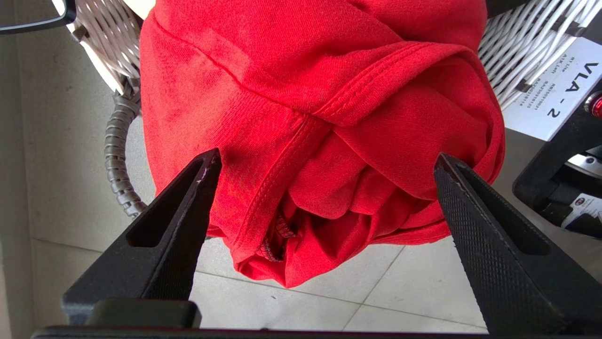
What's the distance from my viewpoint to point (312,75)? Answer: 133 mm
What distance is point (331,307) from the camera at? Answer: 843 mm
Order point (277,47) and point (89,217) by distance to the camera: which is closest? Answer: Point (277,47)
Between point (189,60) and point (539,148), what's closest to the camera? Answer: Point (189,60)
